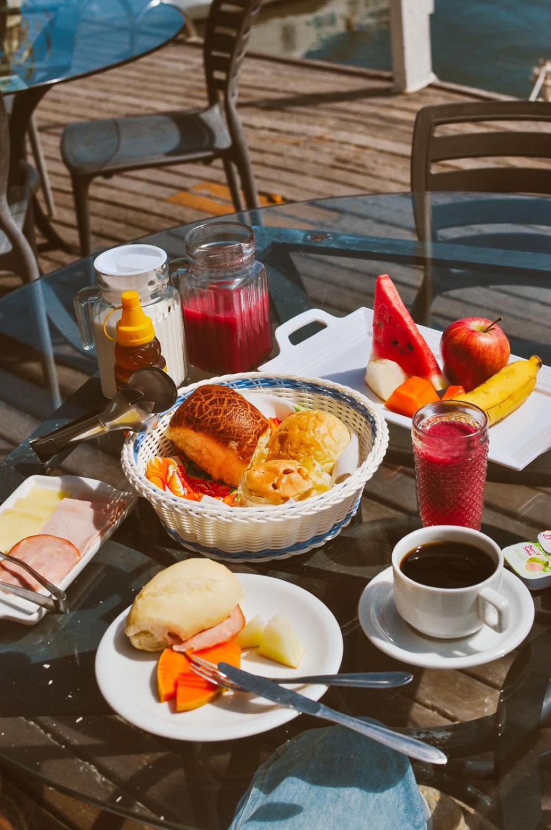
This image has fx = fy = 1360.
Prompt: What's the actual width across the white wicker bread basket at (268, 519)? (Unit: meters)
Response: Approximately 0.220 m.

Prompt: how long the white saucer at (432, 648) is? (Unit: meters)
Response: Probably 0.138 m.

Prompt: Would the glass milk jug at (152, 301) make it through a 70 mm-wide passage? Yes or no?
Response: no

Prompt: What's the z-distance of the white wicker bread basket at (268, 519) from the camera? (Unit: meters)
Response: Approximately 1.179 m.

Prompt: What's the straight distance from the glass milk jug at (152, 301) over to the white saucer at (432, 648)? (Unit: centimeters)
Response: Roughly 52.4 cm in a straight line.

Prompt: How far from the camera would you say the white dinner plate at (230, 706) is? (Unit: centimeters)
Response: 108.0 cm from the camera.

